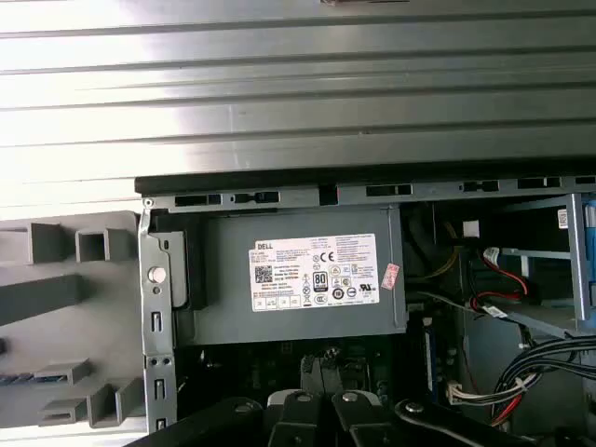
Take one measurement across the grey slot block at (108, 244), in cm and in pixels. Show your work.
Physical size ≈ 5.0 cm
Edge pixels: (75, 245), (131, 244)
Size in pixels = sqrt((131 - 75)^2 + (245 - 244)^2) = 56 px
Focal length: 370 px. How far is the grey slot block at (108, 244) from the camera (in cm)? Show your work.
Distance = focal length * physical size / size in pixels = 370 * 5.0 / 56 = 33.0 cm
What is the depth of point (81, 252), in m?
0.34
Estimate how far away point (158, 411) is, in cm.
20.6
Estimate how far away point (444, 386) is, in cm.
34.8
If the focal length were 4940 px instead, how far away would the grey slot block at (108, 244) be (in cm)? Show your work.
Distance = focal length * physical size / size in pixels = 4940 * 5.0 / 56 = 441.1 cm
